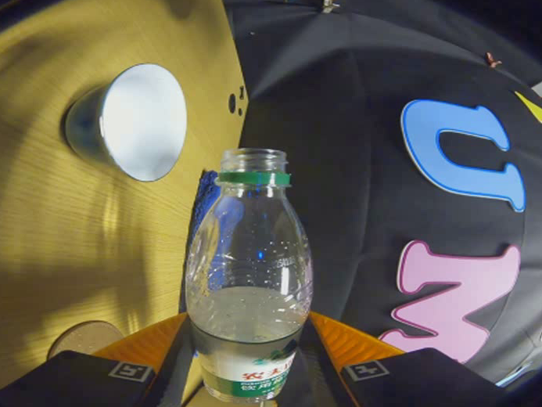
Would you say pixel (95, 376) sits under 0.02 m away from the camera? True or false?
False

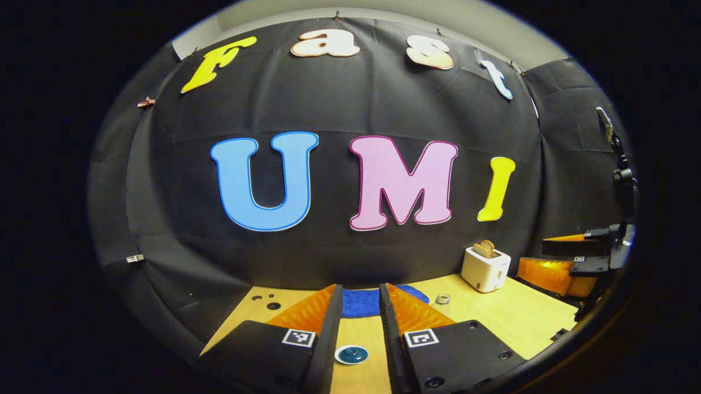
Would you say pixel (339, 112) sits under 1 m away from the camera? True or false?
True

